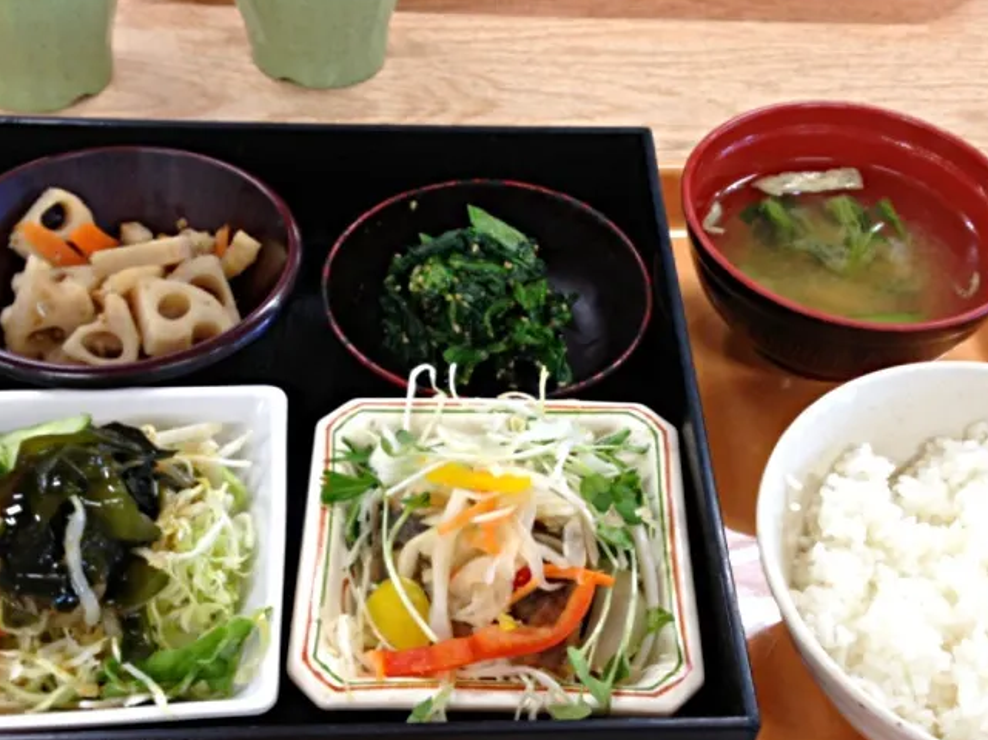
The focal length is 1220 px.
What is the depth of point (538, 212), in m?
0.427
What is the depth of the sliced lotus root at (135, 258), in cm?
41.0
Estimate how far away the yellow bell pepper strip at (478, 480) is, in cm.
34.7
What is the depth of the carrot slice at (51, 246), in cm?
40.5
